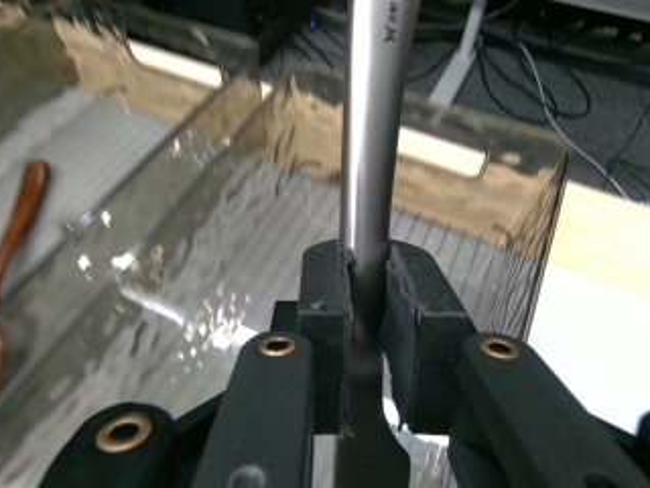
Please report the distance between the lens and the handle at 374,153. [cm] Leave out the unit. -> 8.3
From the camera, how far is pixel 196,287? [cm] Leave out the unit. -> 23.5
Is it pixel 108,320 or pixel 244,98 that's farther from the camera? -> pixel 244,98
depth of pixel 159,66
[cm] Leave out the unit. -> 31.5
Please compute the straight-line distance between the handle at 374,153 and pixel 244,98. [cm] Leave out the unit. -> 21.2
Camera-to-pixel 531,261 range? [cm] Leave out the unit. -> 19.4
